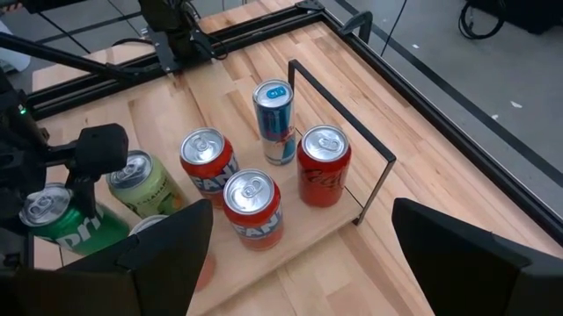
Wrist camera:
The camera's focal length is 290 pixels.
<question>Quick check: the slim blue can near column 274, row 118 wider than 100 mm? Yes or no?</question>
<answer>No</answer>
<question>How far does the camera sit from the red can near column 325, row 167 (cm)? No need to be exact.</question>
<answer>Its depth is about 33 cm.</answer>
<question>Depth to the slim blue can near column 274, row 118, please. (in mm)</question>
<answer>374 mm from the camera.</answer>
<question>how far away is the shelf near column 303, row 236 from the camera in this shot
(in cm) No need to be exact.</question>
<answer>It's 40 cm away.</answer>
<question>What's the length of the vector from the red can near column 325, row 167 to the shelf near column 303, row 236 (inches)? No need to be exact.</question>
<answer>approx 5 in</answer>
